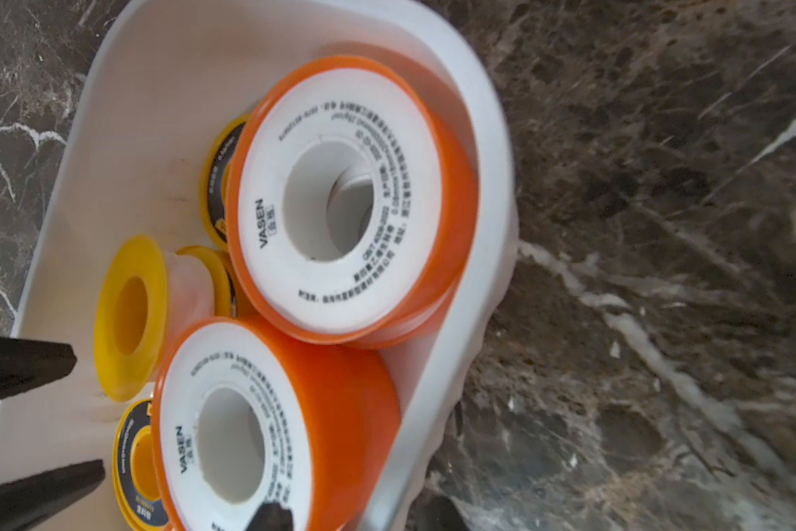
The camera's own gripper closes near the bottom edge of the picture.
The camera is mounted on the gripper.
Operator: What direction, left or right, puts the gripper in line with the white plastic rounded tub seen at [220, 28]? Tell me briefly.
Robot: Left, judging by the image.
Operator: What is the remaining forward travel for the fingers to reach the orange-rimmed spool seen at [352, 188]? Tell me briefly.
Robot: 6.7 cm.
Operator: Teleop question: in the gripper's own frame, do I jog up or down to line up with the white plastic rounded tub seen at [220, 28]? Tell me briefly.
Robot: It's up in the gripper's frame.
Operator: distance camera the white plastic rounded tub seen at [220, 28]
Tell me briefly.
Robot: 15.9 cm, roughly.
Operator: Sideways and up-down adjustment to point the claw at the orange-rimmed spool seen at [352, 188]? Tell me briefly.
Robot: Approximately 0.1 cm left and 4.5 cm up.
